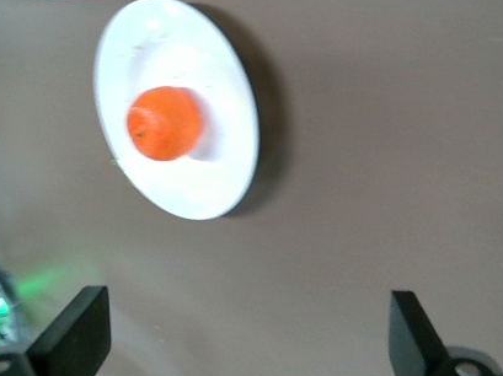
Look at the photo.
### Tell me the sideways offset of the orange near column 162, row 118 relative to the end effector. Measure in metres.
Roughly 0.101 metres to the left.

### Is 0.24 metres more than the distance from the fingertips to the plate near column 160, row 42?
No.

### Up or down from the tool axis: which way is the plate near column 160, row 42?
Go up.

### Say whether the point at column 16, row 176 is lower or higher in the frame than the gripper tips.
In the frame, the point at column 16, row 176 appears higher than the gripper tips.

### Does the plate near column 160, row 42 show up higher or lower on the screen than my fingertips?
The plate near column 160, row 42 is higher in the picture.

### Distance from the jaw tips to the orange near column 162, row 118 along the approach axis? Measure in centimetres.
About 29.3 centimetres along the axis.

